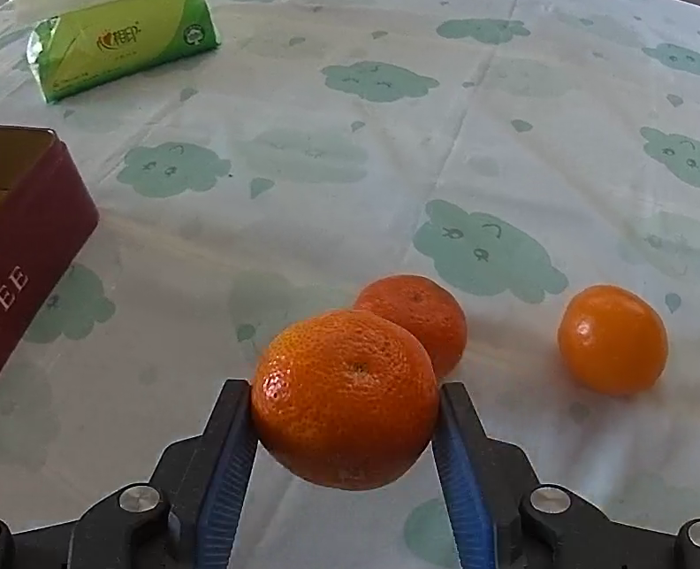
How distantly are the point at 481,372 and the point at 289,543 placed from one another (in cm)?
8.7

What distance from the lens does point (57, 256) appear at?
0.734ft

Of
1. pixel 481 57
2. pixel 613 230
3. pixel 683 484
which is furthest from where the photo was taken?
pixel 481 57

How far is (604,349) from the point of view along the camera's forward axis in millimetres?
158

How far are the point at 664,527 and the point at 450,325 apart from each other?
0.10 metres

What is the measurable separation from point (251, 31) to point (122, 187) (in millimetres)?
180

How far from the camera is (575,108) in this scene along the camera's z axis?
28.1cm

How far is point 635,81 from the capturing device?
0.30 meters

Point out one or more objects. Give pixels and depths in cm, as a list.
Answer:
- mandarin (345, 396): 10.1 cm
- tablecloth (517, 150): 25.9 cm

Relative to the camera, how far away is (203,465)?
85 mm

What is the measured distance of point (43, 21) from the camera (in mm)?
318

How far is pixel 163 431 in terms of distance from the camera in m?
0.18

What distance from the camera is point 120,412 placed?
184 mm

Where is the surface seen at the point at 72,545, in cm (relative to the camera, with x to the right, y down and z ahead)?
(-3.8, 3.7, 6.2)

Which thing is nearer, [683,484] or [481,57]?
[683,484]

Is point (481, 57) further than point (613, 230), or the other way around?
point (481, 57)

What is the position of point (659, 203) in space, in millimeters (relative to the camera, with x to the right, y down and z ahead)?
(149, -37, 230)

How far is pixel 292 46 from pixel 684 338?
0.992 ft
